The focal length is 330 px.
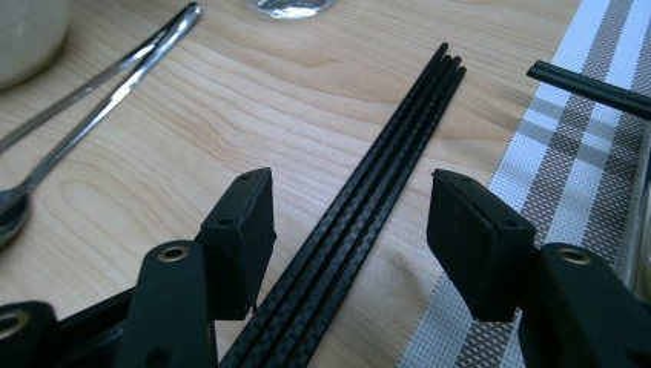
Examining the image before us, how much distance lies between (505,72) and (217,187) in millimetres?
154

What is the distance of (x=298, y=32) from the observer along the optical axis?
19.2 cm

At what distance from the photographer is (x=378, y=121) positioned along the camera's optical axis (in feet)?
0.508

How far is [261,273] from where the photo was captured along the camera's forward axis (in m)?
0.084

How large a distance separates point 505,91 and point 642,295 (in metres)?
0.105

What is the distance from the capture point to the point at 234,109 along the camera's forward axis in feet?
0.527

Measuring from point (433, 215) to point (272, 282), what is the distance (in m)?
0.060

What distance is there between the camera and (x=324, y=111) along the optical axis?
6.26 inches

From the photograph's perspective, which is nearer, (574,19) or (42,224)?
(42,224)

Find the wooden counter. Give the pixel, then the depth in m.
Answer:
[254,98], 0.165 m

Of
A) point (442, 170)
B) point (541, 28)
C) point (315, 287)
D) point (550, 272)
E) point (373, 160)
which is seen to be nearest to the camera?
point (550, 272)

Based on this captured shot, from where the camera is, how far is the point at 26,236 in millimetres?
128

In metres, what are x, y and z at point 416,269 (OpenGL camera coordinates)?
(0.033, -0.030, -0.118)

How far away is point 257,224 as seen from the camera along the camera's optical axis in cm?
8.0

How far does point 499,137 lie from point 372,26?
0.321 ft

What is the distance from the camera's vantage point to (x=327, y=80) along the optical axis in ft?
0.558

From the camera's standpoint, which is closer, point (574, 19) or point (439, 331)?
point (439, 331)

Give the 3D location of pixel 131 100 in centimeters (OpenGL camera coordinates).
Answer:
(-9.7, 4.2, -16.6)
